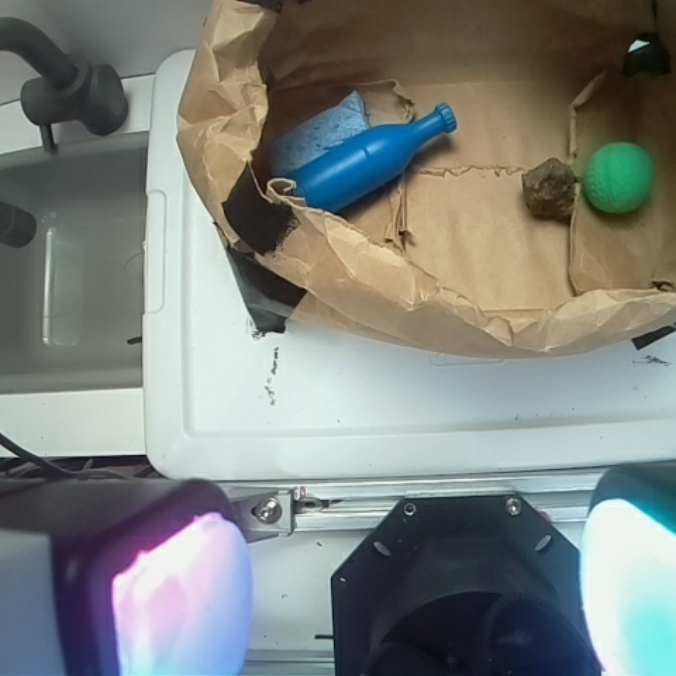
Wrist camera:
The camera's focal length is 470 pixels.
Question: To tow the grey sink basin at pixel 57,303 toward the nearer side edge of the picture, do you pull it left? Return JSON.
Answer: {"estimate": "yes"}

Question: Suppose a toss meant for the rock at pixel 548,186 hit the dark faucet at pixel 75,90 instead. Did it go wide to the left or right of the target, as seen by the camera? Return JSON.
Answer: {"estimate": "left"}

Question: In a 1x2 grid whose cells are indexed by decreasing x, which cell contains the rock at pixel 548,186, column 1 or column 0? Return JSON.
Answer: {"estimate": "column 0"}

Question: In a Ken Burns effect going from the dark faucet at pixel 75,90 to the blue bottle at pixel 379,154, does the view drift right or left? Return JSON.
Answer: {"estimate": "right"}

